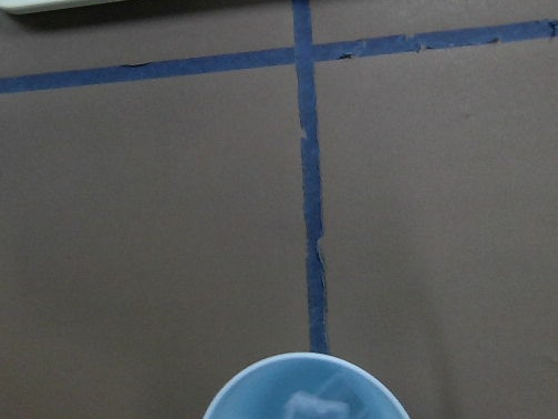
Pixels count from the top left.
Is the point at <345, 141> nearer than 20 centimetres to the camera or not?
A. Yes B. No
B.
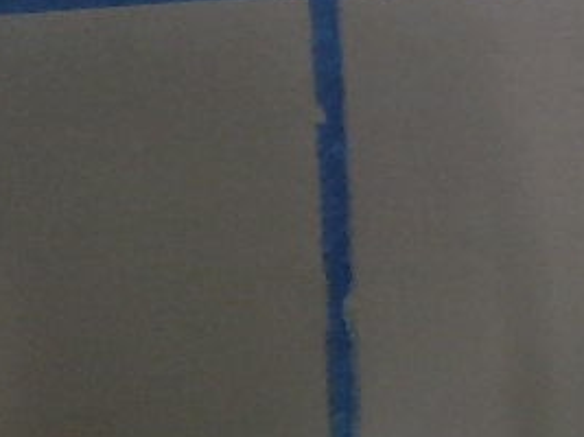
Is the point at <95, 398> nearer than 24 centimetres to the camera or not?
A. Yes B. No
B.
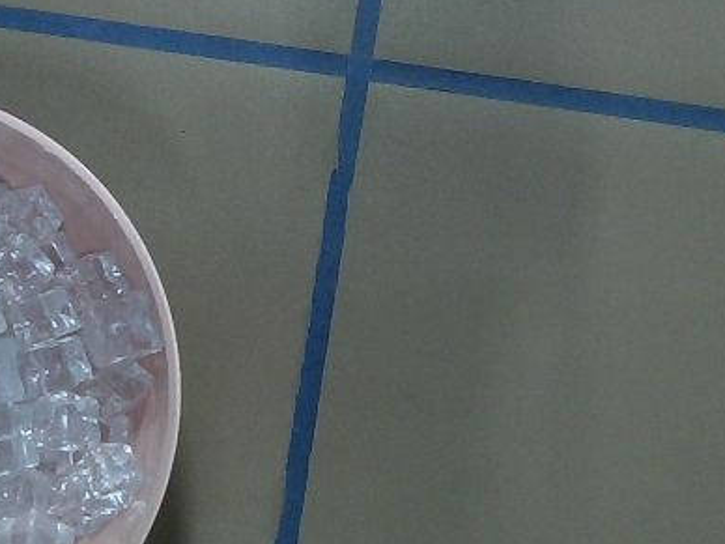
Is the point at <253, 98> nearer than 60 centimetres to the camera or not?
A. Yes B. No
A.
